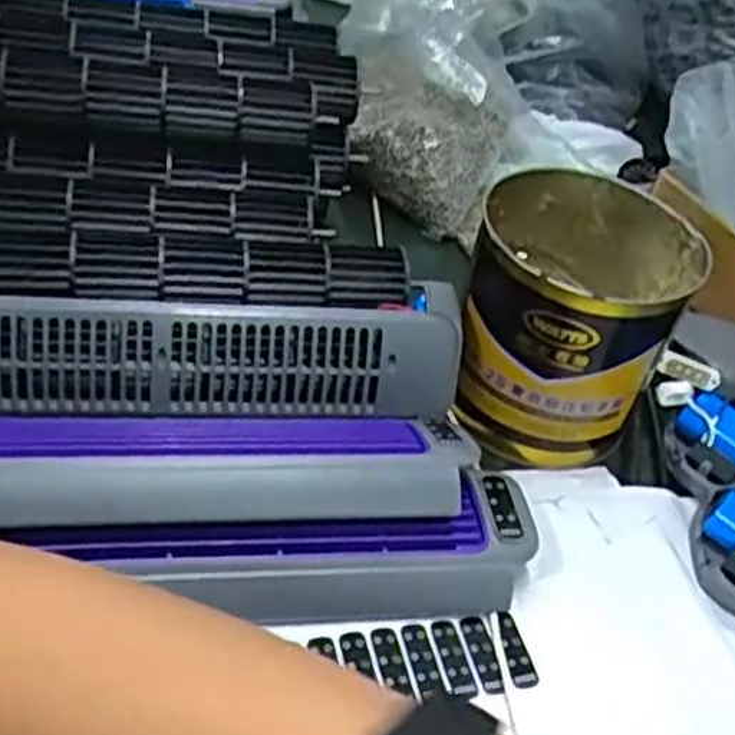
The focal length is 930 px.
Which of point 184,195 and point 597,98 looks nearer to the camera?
point 184,195

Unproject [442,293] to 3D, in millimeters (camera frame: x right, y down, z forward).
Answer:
(39, -39, 482)

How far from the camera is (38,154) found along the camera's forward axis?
19.71 inches

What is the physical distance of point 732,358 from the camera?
56.2 centimetres

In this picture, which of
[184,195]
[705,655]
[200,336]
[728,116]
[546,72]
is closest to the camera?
[705,655]

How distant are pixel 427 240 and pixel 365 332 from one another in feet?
0.69

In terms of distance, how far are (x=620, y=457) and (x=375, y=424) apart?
151 mm

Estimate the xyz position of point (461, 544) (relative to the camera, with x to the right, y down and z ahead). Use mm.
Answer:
(44, 83, 437)

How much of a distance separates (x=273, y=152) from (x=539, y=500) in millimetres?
246

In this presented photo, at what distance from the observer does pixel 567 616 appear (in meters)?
0.44

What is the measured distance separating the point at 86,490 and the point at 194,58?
0.859 feet

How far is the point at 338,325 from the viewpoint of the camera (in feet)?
1.51

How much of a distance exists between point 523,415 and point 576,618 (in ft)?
0.36

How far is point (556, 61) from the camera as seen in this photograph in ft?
2.51

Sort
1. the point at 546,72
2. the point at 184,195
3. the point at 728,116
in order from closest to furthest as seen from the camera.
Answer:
1. the point at 184,195
2. the point at 728,116
3. the point at 546,72

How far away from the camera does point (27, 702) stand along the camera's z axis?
228 millimetres

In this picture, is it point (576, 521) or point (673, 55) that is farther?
point (673, 55)

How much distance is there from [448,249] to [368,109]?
11.3cm

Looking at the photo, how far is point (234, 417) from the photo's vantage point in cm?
46.5

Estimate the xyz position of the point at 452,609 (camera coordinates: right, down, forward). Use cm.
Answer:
(4.0, 11.4, 43.7)

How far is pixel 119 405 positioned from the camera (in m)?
0.45

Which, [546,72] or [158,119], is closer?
[158,119]

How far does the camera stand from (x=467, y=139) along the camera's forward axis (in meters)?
0.64
